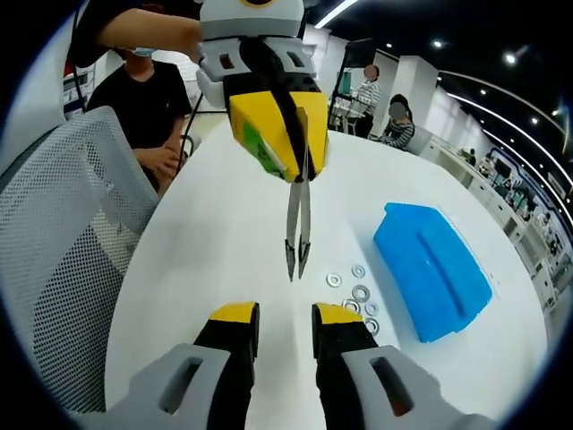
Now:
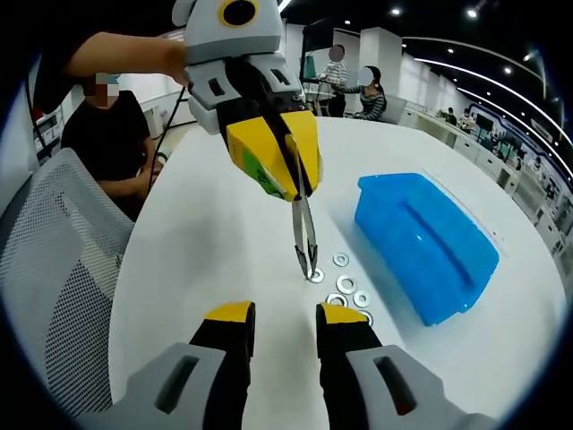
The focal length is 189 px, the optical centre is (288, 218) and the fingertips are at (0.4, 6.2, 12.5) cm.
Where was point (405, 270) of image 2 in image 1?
[410, 291]
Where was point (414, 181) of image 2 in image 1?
[429, 214]
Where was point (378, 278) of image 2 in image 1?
[387, 293]
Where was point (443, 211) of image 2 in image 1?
[450, 246]
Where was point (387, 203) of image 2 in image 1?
[404, 230]
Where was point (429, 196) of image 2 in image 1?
[440, 230]
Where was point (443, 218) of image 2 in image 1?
[449, 252]
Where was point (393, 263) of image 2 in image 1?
[401, 283]
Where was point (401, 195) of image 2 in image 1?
[417, 225]
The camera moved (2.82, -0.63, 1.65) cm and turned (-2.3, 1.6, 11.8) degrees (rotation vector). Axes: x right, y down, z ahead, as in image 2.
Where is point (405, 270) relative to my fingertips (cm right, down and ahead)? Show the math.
Same point in image 1: (410, 291)
Lens distortion: too large to triangulate
Depth ≈ 14.4 cm
Right of the camera ≈ 10.6 cm
Down from the camera ≈ 4.8 cm
From the fingertips = (right, down, depth) - fingertips = (10.6, 4.8, 14.4) - (0.4, 6.2, 12.5) = (10.2, -1.4, 1.9) cm
Is that point where the fingertips would close? no
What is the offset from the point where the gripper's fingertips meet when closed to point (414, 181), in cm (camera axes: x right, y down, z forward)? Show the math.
Same point in image 1: (429, 214)
Lens distortion: too large to triangulate
Depth ≈ 21.5 cm
Right of the camera ≈ 17.2 cm
Down from the camera ≈ -5.0 cm
From the fingertips = (right, down, depth) - fingertips = (17.2, -5.0, 21.5) - (0.4, 6.2, 12.5) = (16.8, -11.2, 9.0) cm
Is that point where the fingertips would close? no
